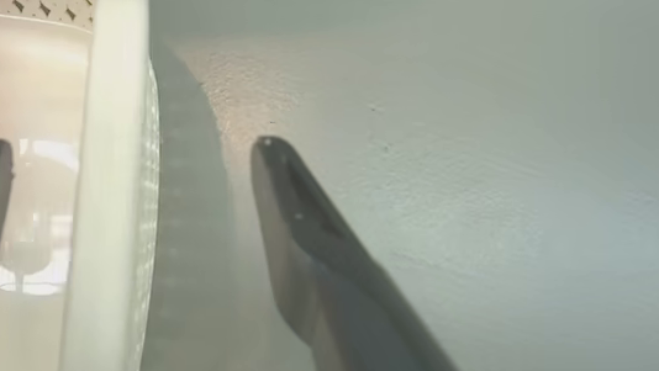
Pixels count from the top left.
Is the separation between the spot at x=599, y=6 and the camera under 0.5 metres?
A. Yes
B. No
A
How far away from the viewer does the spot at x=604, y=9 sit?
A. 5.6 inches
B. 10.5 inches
B
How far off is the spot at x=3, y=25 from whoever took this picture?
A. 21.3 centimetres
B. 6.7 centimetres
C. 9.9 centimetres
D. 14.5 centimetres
A
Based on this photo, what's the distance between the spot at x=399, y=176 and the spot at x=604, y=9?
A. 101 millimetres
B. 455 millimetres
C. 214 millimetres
A
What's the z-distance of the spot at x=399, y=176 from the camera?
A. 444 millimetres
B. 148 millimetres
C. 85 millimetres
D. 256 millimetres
D
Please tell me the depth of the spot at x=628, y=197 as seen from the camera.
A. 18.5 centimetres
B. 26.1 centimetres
B
